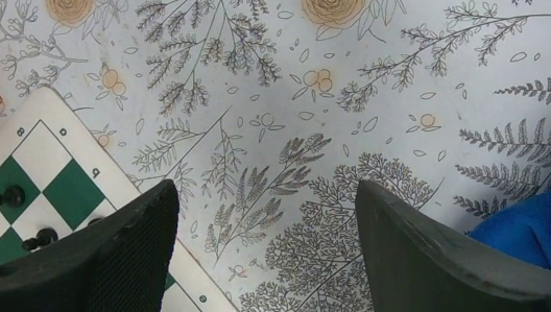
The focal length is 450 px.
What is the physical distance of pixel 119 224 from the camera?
0.103 metres

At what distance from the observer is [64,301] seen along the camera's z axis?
0.221 feet

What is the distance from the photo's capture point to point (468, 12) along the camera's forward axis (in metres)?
0.249

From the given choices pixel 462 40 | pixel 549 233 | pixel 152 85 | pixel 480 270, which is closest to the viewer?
pixel 480 270

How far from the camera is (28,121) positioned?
0.317m

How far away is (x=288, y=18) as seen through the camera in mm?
272

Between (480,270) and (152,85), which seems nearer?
(480,270)

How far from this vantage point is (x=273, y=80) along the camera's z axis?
0.277m

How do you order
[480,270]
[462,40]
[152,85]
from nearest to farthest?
[480,270] → [462,40] → [152,85]

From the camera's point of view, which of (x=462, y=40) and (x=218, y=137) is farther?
(x=218, y=137)

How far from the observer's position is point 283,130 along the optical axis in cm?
27.8

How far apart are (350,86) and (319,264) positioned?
0.110 metres

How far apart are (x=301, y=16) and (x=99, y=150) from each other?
16.2 centimetres

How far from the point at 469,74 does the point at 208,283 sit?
0.667 feet

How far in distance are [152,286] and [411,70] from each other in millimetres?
198

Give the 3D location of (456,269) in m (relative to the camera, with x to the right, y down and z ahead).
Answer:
(0.030, 0.019, 0.076)

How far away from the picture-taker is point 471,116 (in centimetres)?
25.3

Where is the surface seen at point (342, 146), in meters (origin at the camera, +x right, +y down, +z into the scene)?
(0.040, -0.006, 0.270)

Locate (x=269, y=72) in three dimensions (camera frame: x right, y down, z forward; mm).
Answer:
(-4, -52, 277)

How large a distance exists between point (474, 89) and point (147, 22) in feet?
0.676

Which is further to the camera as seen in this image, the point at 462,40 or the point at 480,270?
the point at 462,40

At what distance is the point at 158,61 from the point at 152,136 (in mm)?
50

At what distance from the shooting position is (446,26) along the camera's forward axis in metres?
0.252
